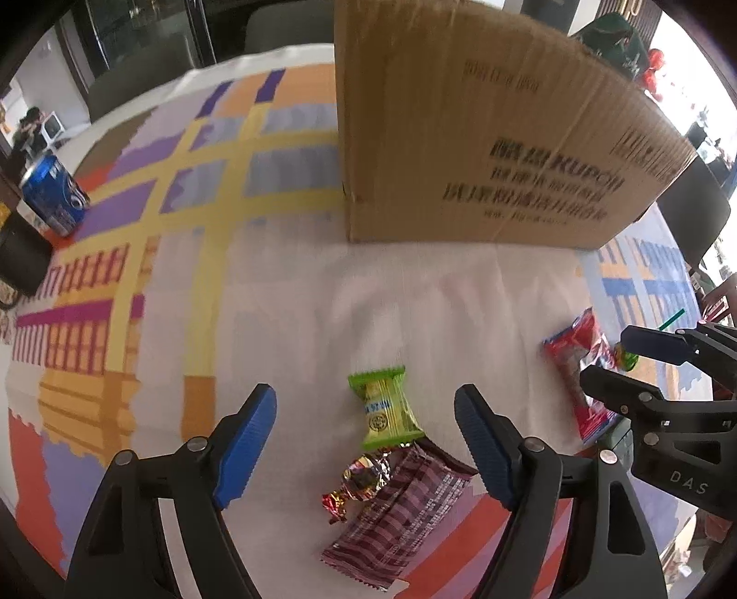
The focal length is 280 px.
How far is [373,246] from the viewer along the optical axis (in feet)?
0.594

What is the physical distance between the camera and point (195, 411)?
0.461 feet

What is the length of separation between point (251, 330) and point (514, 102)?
177 mm

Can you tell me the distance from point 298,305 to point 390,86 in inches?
5.00

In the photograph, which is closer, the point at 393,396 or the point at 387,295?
the point at 393,396

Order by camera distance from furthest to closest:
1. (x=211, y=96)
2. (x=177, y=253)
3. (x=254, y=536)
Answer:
1. (x=211, y=96)
2. (x=177, y=253)
3. (x=254, y=536)

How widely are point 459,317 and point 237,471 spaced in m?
0.144

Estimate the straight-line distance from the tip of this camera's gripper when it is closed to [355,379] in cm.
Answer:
1.7

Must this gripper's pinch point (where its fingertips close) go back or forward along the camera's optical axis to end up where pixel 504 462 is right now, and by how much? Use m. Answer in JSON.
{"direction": "back", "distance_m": 0.065}

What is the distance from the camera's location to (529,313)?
0.170m

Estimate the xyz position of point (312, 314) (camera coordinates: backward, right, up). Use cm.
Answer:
(-16.4, -3.1, -0.1)

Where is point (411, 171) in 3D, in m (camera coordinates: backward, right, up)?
(-0.119, 0.021, 0.066)

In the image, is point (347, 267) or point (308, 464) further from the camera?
point (347, 267)

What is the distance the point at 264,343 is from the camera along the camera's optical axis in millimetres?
157

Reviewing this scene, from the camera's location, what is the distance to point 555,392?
0.494 ft

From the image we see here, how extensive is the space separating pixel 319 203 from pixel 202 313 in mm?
112

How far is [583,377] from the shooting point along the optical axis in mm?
117

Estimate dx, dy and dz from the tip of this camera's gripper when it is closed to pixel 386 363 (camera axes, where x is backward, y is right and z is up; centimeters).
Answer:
(-2.5, 1.2, 0.7)

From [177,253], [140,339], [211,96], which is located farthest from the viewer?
[211,96]

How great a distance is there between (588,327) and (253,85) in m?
0.476

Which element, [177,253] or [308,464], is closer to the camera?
[308,464]

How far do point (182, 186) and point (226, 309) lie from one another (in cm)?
14.7

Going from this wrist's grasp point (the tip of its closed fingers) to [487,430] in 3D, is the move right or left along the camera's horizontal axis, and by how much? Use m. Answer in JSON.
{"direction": "right", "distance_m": 0.040}

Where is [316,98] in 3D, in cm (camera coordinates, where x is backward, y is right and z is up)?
(-25.7, -5.7, 25.0)

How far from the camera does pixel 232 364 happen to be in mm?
152

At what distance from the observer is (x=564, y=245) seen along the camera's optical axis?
184 millimetres

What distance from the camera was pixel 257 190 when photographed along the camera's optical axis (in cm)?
19.9
